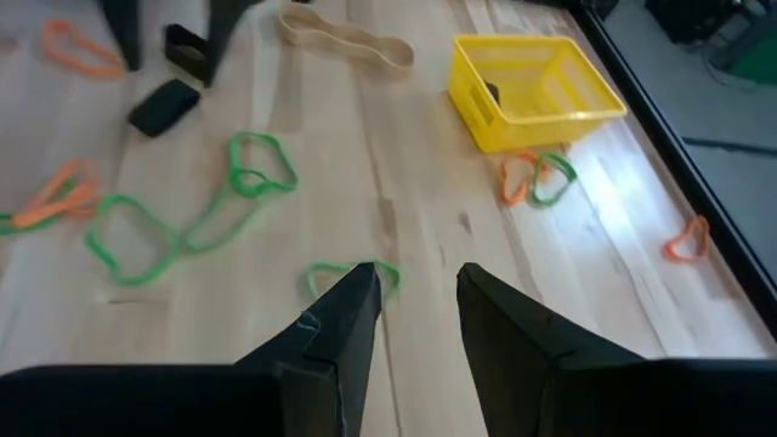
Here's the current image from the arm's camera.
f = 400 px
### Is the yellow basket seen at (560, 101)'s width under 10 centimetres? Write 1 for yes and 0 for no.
0

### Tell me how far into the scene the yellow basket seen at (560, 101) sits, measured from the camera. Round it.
About 44 centimetres.

